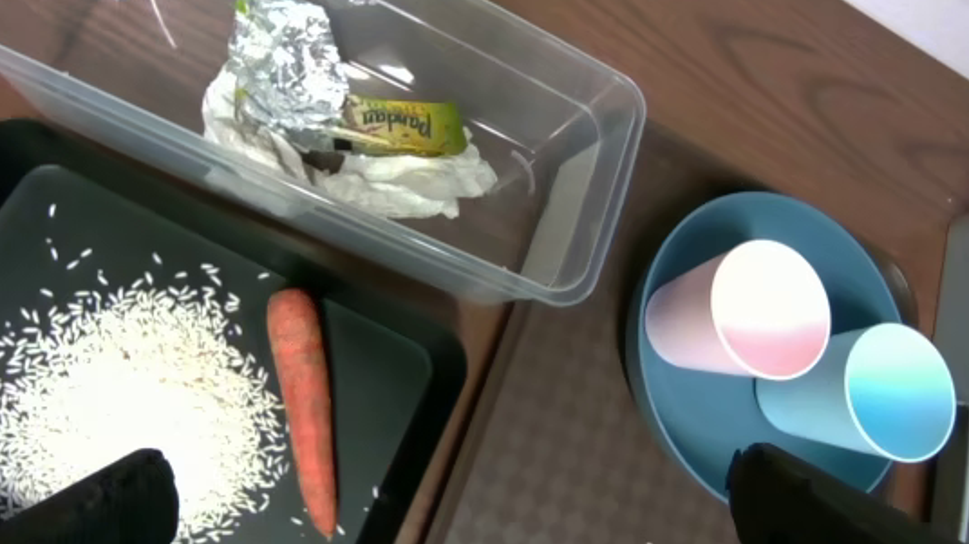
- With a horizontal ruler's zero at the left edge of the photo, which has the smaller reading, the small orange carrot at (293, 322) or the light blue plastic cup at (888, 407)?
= the small orange carrot
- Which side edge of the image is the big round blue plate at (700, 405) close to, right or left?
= right
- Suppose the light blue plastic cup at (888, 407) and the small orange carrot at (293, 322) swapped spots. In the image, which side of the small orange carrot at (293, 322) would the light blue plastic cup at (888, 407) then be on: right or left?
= left
